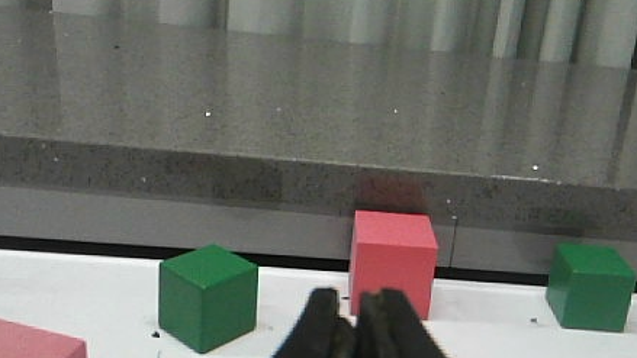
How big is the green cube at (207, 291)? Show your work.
Physical span ≈ 7.1 cm
Endpoints: (206, 351), (209, 247)
Span in pixels = √((209 - 206)² + (351 - 247)²) = 104 px
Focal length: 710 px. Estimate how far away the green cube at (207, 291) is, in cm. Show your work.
Distance from the camera = focal length × physical span / span in pixels = 710 × 7.1 / 104 = 48.5 cm
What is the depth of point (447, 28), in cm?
109.4
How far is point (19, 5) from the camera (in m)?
1.11
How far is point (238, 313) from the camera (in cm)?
47.6
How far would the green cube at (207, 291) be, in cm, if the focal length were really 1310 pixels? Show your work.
Distance from the camera = focal length × physical span / span in pixels = 1310 × 7.1 / 104 = 89.4 cm
